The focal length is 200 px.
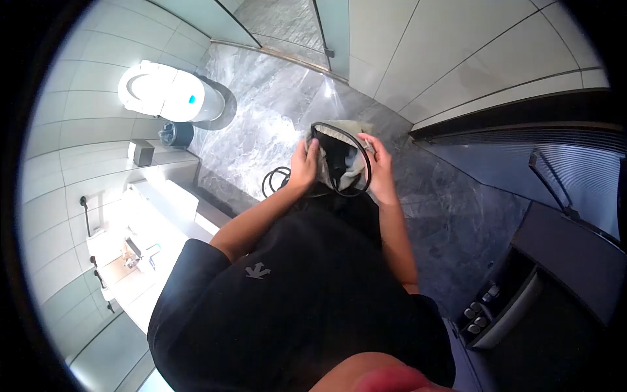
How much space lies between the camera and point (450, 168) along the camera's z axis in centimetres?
132.4

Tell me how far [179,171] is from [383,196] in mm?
2011

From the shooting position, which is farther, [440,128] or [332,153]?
[440,128]

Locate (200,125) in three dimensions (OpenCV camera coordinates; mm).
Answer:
(-1172, -719, 1474)

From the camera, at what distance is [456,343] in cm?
130.3

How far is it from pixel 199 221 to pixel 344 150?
3.829 ft

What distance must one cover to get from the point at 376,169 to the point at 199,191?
178.2cm

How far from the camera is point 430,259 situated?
5.216 feet

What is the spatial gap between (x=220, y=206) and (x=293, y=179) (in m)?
1.425

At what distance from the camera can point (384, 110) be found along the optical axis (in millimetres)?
1301

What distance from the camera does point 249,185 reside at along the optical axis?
1.534 metres

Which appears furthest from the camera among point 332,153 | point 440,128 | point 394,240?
point 440,128

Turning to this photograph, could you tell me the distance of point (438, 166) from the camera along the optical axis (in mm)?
1334

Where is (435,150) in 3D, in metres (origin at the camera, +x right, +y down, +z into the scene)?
(0.784, -0.382, 1.268)

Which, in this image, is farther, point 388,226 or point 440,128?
point 440,128

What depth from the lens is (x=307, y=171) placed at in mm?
433

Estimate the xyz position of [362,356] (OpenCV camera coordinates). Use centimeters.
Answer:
(2.0, 8.6, 8.6)

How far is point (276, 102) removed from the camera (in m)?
1.366

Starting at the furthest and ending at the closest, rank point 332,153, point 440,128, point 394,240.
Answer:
point 440,128 → point 332,153 → point 394,240

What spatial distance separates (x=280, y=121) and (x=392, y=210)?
1289 millimetres

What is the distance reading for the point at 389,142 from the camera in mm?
1328

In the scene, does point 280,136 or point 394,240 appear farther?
point 280,136

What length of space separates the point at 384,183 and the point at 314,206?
155mm
